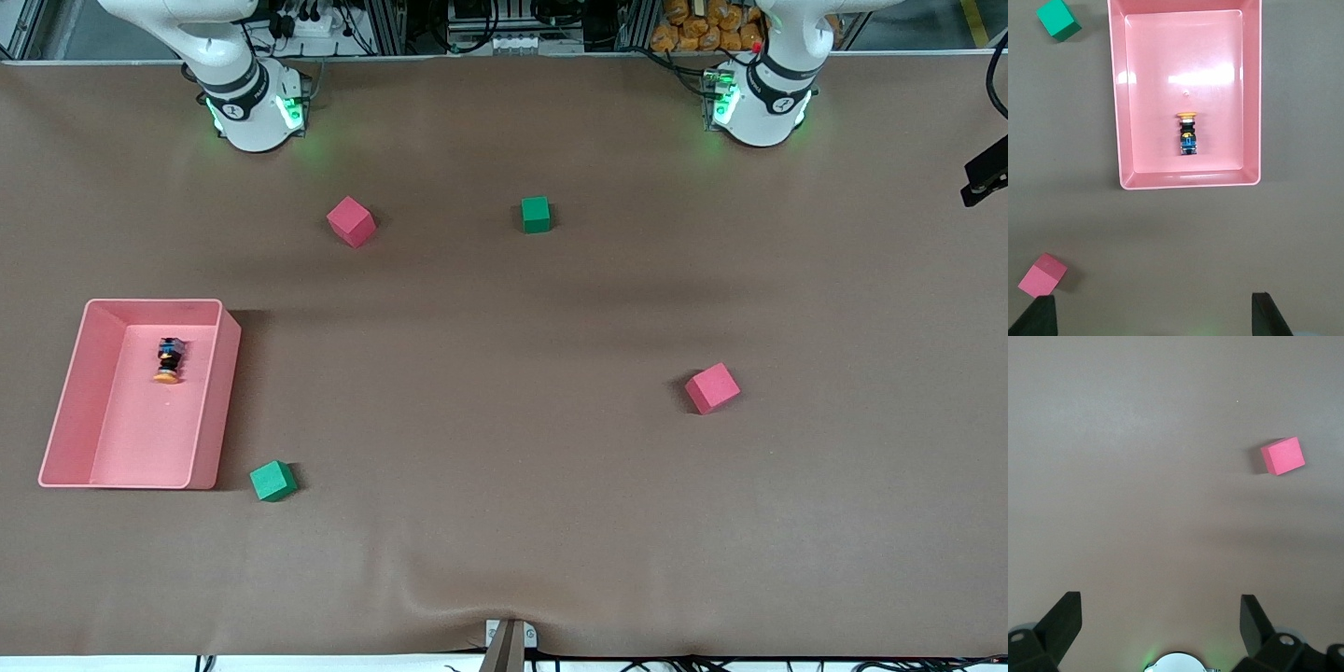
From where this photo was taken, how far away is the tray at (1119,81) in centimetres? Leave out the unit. 58.6
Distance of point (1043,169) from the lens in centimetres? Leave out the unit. 66.5
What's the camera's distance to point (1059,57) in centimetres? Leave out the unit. 62.8
